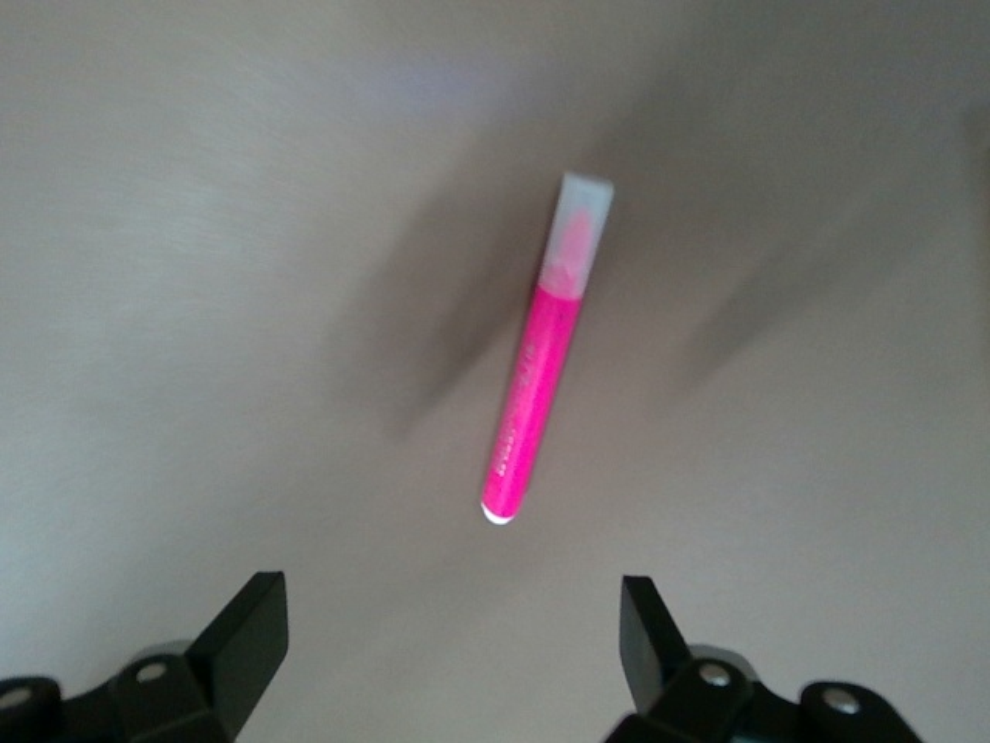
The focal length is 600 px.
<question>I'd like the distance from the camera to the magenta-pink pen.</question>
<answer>about 183 millimeters</answer>
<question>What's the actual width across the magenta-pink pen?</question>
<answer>about 15 millimeters</answer>
